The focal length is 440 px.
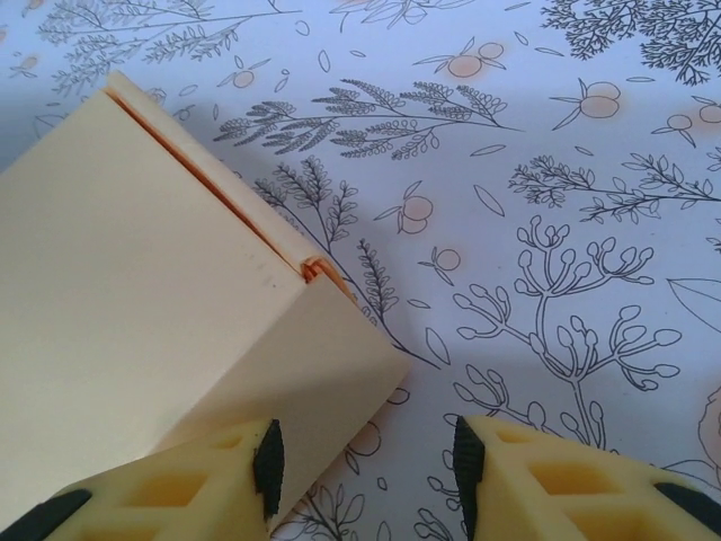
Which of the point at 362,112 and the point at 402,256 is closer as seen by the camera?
the point at 402,256

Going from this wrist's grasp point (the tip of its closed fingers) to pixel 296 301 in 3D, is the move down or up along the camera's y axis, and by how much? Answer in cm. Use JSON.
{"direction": "up", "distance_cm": 2.9}

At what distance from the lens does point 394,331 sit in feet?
0.41

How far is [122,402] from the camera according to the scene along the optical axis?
0.09 m

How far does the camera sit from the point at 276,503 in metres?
0.09

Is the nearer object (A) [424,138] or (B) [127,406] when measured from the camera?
(B) [127,406]

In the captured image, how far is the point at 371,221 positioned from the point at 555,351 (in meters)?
0.07

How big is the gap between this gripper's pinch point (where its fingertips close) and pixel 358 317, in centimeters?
2.6

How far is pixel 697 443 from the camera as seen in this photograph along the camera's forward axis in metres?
0.10

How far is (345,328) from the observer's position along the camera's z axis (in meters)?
0.10

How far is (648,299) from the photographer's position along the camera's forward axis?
0.11 meters

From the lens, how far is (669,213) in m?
0.12

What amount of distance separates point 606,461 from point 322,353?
0.06 m

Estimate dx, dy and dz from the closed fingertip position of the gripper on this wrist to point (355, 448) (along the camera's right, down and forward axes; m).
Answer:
(-0.003, 0.011, 0.021)

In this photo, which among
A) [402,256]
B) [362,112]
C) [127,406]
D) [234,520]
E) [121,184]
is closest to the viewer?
[234,520]

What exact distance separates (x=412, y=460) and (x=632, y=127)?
117 mm

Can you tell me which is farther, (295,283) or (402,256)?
(402,256)

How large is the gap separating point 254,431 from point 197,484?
0.01m

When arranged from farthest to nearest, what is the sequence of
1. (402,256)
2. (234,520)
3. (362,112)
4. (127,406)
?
(362,112) → (402,256) → (127,406) → (234,520)

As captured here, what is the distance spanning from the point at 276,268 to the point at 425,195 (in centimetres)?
6.6

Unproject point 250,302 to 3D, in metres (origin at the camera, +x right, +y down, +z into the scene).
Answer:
(-0.023, 0.007, 0.090)

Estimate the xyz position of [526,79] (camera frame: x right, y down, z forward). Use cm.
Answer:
(5.6, -6.5, 14.9)

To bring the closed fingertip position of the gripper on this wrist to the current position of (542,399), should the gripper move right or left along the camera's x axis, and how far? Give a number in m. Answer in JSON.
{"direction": "right", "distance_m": 0.043}

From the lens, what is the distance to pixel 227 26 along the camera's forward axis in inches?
7.83

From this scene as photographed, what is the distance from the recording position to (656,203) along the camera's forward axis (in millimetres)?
122

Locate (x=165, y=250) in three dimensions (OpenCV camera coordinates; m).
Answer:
(-0.045, -0.004, 0.099)

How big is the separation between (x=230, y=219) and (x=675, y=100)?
13.6 centimetres
